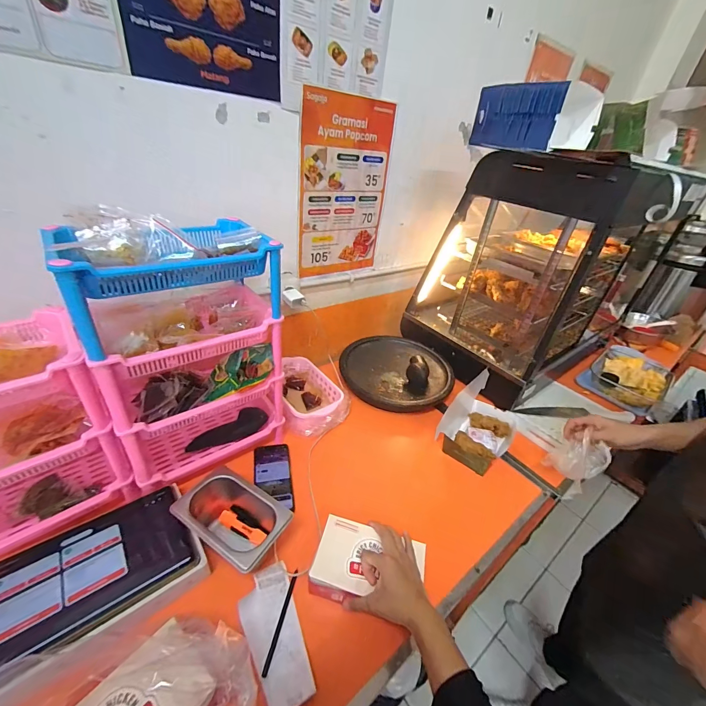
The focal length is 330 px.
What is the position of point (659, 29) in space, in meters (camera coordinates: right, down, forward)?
(1.406, -1.484, 1.499)

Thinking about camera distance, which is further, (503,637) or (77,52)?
(503,637)

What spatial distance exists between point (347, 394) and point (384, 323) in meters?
0.52

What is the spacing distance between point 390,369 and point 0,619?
0.89 metres

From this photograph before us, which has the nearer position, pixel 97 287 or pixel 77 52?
pixel 97 287

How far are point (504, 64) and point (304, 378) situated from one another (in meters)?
1.20

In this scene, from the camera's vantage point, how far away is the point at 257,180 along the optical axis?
31.06 inches

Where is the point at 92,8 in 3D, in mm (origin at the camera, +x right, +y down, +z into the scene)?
(-404, -534, 508)

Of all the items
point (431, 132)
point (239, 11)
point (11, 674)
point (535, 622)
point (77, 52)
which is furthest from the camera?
point (535, 622)

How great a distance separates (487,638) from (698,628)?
987mm

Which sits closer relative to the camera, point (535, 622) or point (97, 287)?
point (97, 287)

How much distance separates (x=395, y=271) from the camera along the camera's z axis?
48.06 inches

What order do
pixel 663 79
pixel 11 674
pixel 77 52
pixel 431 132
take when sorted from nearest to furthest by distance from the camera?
pixel 11 674, pixel 77 52, pixel 431 132, pixel 663 79

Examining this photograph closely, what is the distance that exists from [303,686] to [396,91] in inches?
49.50

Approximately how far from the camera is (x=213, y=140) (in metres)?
0.69

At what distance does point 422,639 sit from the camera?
0.42 metres

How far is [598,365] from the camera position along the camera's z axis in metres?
1.22

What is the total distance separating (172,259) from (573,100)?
912mm

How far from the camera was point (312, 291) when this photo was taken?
1.04 metres

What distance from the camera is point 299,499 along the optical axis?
2.220ft

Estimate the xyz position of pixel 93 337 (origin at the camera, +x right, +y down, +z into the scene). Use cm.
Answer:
(-35.4, -2.2, 44.6)

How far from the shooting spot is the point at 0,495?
1.978 ft

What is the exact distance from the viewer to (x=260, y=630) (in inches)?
19.28
